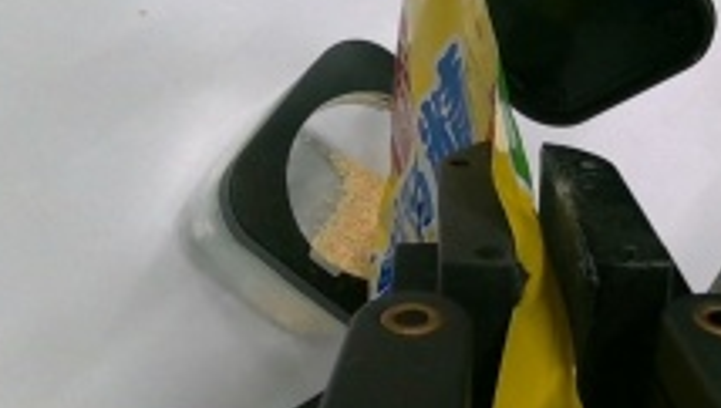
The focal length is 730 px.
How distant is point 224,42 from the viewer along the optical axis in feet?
0.963

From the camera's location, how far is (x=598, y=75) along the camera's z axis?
0.204 meters

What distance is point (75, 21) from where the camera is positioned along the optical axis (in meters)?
0.273

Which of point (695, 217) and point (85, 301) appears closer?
point (85, 301)

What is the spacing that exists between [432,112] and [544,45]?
3.25 inches

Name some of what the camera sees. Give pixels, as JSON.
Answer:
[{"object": "small clear container", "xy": [298, 204]}]

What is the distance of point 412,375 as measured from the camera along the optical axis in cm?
7.0

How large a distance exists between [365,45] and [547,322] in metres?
0.149

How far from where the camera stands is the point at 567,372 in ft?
0.285

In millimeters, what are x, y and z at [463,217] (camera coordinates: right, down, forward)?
(13, 2, 94)

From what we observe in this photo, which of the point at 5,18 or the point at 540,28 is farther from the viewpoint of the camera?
the point at 5,18

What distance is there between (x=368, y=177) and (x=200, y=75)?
0.252 feet

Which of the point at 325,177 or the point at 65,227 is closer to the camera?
the point at 65,227

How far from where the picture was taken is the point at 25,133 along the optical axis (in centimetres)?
26.2

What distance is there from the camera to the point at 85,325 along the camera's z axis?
0.260 m

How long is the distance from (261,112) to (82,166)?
0.068 meters

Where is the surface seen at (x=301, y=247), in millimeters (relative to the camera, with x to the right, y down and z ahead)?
(-16, 12, 207)

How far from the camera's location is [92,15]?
10.85 inches
